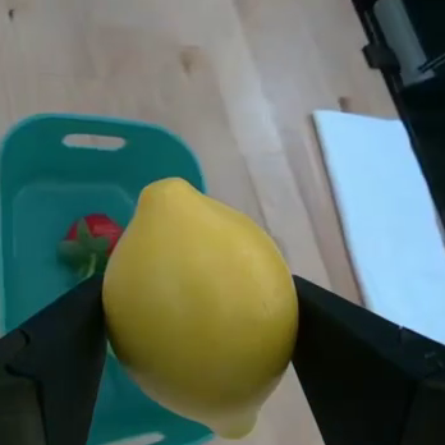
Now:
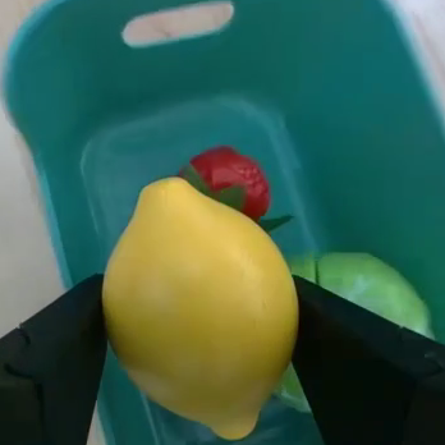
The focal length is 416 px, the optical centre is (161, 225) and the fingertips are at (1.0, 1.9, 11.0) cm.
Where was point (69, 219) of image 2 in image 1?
[6, 233]
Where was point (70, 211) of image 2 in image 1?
[5, 232]
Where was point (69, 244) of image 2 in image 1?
[4, 252]
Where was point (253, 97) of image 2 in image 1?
[124, 186]
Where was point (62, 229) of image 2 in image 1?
[2, 240]
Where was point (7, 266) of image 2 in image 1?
out of view
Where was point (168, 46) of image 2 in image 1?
[85, 151]
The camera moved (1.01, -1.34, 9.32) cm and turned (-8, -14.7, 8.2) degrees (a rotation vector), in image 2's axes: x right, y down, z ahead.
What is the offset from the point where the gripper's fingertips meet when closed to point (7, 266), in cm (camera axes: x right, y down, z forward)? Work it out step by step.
Same point in image 1: out of view, so can't triangulate
Depth ≈ 14.2 cm
Right of the camera = (x - centre x) × depth / focal length = (7 - 161) × 14.2 / 416 = -5.3 cm
Down from the camera = (y - centre y) × depth / focal length = (266 - 225) × 14.2 / 416 = 1.4 cm
From the fingertips = (right, down, depth) - fingertips = (-5.3, 1.4, 14.2) - (1.0, 1.9, 11.0) = (-6.3, -0.5, 3.2) cm
Would the fingertips close on that exact spot? no
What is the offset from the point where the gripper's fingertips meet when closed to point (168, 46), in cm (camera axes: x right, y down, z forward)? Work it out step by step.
Same point in image 1: (85, 151)
Lens distortion: small
Without the rotation = (85, 151) rotated by (8, 14.7, -8.2) degrees = (178, 95)
Shift in y = 95 - 46 = 49 px
Pixels from centre = 95 - 225 = -130 px
Depth = (focal length × move down - pixels from centre × move ahead) / shift = (416 × (-1.34) - (-130) × 9.32) / 49 = (-557.44 - (-1211.6)) / 49 = 654.16 / 49 = 13.4 cm
Right of the camera = (x - centre x) × depth / focal length = (168 - 161) × 13.4 / 416 = 0.2 cm
Down from the camera = (y - centre y) × depth / focal length = (46 - 225) × 13.4 / 416 = -5.8 cm
From the fingertips = (right, down, depth) - fingertips = (0.2, -5.8, 13.4) - (1.0, 1.9, 11.0) = (-0.8, -7.7, 2.4) cm
Would the fingertips close on that exact spot? no
